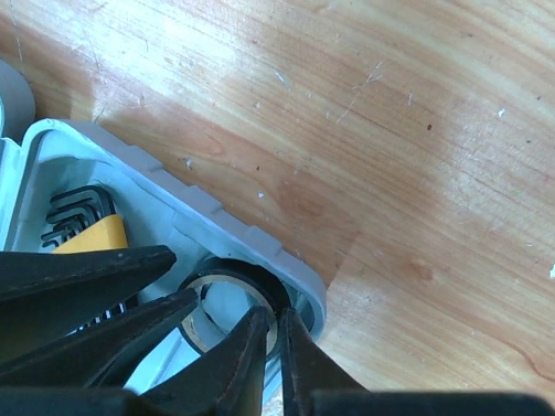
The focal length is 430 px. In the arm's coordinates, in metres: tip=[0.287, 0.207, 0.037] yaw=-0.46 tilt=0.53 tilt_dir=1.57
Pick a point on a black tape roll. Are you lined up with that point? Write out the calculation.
Black tape roll: at (230, 286)
Where the gripper would land: (289, 290)
Error right in the image ≈ -0.020 m
Error up in the image ≈ 0.006 m
Image right, in the arm's axes = (cos(yaw), sin(yaw)) = (cos(-0.46), sin(-0.46)) = (0.896, -0.444)
Image up, in the arm's axes = (-sin(yaw), cos(yaw)) = (0.444, 0.896)
Move = error right × image right + error up × image up = -0.020 × (0.896, -0.444) + 0.006 × (0.444, 0.896) = (-0.015, 0.014) m
Target = tip + move = (0.287, 0.207) + (-0.015, 0.014) = (0.272, 0.221) m
Distance to move = √((-0.015)² + 0.014²) = 0.021 m
Lined up (within 0.02 m)? 0.021 ≥ 0.02, so no
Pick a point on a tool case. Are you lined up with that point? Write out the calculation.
Tool case: at (28, 162)
Where the gripper would land: (289, 290)
Error right in the image ≈ -0.088 m
Error up in the image ≈ 0.050 m
Image right, in the arm's axes = (cos(yaw), sin(yaw)) = (cos(-0.46), sin(-0.46)) = (0.896, -0.444)
Image up, in the arm's axes = (-sin(yaw), cos(yaw)) = (0.444, 0.896)
Move = error right × image right + error up × image up = -0.088 × (0.896, -0.444) + 0.050 × (0.444, 0.896) = (-0.057, 0.084) m
Target = tip + move = (0.287, 0.207) + (-0.057, 0.084) = (0.230, 0.291) m
Distance to move = √((-0.057)² + 0.084²) = 0.102 m
Lined up (within 0.02 m)? 0.102 ≥ 0.02, so no
